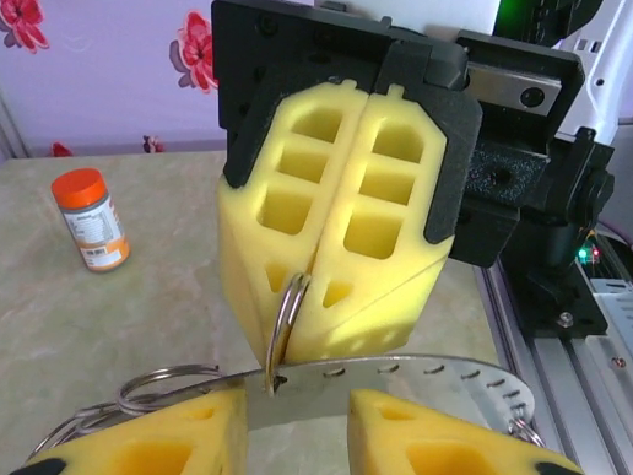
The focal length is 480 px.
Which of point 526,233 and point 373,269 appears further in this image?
point 526,233

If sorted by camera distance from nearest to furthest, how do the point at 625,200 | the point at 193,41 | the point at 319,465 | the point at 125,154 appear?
the point at 319,465, the point at 625,200, the point at 193,41, the point at 125,154

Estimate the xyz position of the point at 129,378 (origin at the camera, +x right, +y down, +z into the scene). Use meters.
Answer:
(-0.166, 0.125, 0.420)

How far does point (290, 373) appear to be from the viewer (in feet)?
0.304

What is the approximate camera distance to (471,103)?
0.112 meters

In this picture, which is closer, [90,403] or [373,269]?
[373,269]

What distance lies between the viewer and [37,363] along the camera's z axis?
0.438m

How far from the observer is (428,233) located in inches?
3.86

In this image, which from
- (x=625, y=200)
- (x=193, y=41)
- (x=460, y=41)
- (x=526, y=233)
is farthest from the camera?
(x=193, y=41)

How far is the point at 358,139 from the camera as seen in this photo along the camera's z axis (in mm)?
107

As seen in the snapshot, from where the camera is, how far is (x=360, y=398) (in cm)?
8.5

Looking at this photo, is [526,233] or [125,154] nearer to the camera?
[526,233]

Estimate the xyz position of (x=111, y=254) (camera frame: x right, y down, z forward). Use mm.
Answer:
(-229, 19, 525)

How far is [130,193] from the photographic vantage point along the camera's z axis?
2.197 ft

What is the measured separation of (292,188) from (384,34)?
0.051 meters

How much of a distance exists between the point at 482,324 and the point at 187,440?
0.413 metres

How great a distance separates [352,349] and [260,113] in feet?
0.185

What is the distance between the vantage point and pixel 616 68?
0.368m

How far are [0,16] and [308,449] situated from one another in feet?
2.480

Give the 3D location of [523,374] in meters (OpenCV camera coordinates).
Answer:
(0.169, 0.113, 0.404)

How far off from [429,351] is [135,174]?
1.663 feet

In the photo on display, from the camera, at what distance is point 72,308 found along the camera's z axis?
0.494 m

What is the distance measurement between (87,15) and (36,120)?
0.221 meters
